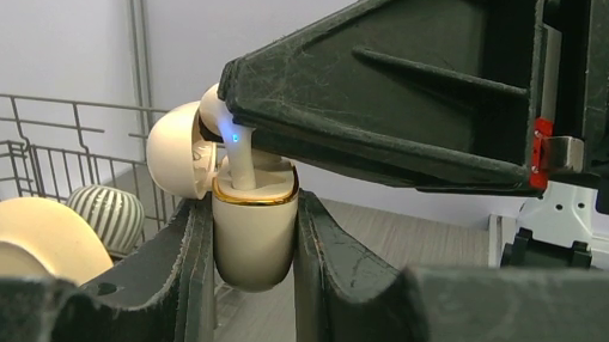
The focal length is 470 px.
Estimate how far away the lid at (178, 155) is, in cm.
12.3
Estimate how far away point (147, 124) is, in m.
1.05
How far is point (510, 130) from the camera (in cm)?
12.4
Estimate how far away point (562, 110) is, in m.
0.13
